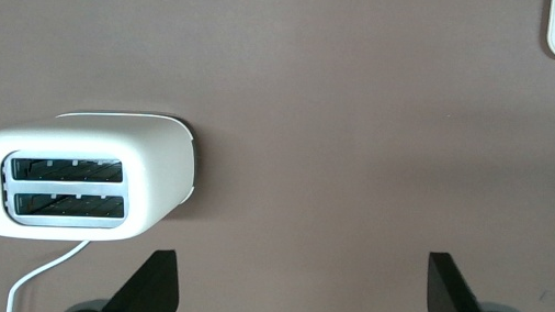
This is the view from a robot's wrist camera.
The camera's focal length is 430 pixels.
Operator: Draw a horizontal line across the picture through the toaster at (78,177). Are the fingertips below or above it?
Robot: below
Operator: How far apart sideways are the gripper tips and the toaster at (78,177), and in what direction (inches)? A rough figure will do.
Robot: left 11
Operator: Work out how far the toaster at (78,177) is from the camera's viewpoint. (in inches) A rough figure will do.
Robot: 20
